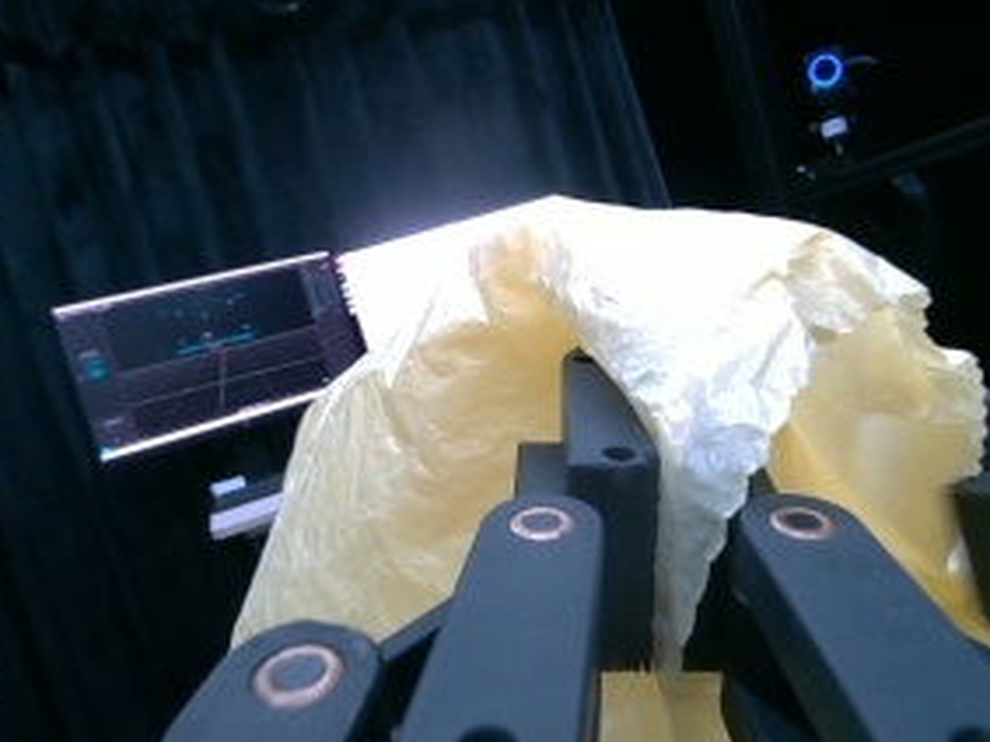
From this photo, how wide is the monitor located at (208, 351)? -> approximately 0.34 m
